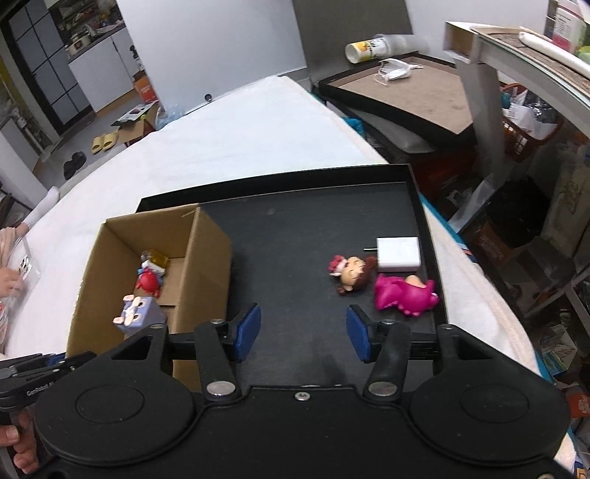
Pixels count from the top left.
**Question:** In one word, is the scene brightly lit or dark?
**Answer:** Bright

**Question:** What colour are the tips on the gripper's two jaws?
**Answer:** Blue

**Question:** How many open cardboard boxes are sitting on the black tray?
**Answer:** One

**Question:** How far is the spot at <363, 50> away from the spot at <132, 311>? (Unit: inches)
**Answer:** 30.1

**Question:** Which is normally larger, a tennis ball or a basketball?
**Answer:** A basketball

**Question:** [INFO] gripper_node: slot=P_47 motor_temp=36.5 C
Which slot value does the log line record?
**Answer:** The log line records the slot as P_47.

